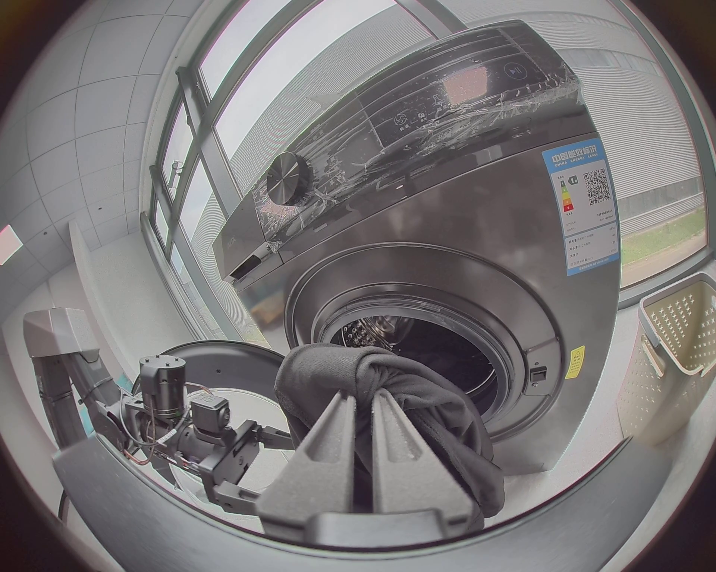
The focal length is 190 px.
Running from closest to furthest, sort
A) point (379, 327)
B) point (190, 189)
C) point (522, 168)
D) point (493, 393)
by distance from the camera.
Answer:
point (522, 168) < point (493, 393) < point (379, 327) < point (190, 189)

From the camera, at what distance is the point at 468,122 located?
105 millimetres

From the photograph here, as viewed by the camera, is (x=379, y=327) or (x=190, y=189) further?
(x=190, y=189)

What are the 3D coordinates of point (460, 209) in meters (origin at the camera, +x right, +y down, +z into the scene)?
(0.086, -0.064, 0.146)

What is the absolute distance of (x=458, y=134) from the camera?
11.4 cm

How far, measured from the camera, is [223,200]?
1.066 m

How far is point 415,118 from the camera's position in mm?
121

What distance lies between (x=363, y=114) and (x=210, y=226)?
1.824 meters

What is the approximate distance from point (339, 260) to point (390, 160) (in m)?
0.121

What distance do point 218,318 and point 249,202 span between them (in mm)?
2467

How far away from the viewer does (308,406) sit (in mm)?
88

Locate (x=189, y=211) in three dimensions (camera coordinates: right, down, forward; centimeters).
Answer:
(-175.9, -77.4, 154.3)

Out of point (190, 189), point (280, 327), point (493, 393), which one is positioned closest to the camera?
point (493, 393)

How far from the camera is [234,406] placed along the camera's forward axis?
0.908ft

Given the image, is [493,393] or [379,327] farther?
[379,327]

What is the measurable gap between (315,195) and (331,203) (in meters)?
0.021

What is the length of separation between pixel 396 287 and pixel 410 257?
42 millimetres

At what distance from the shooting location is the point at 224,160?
107.7cm

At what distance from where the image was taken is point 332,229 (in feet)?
0.676

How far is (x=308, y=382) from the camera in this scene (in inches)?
3.36

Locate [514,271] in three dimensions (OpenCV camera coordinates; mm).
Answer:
(142, -13, 147)

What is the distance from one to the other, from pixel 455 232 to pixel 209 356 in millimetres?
401

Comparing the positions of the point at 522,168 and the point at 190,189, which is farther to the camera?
the point at 190,189
